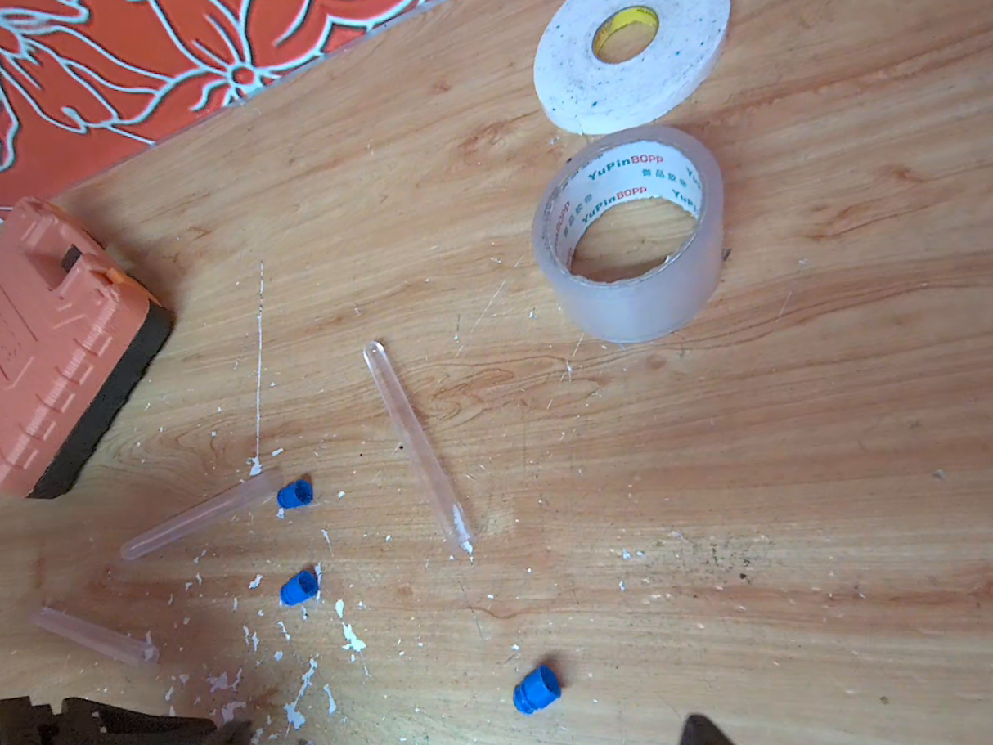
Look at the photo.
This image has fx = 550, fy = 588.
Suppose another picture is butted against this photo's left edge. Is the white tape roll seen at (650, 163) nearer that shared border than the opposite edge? no
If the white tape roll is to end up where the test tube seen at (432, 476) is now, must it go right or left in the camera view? left
